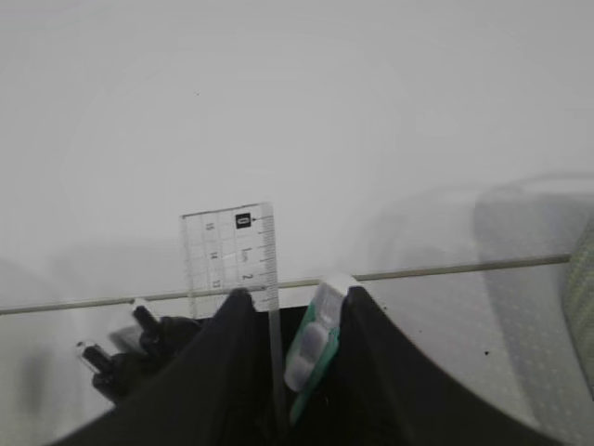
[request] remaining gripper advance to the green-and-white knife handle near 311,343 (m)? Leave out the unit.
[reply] 0.02
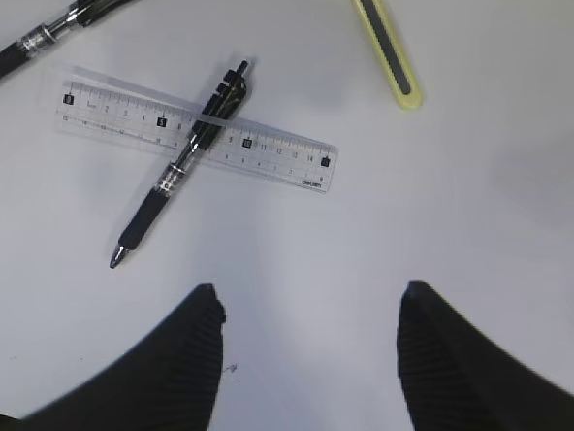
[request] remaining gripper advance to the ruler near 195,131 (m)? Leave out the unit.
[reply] 0.17
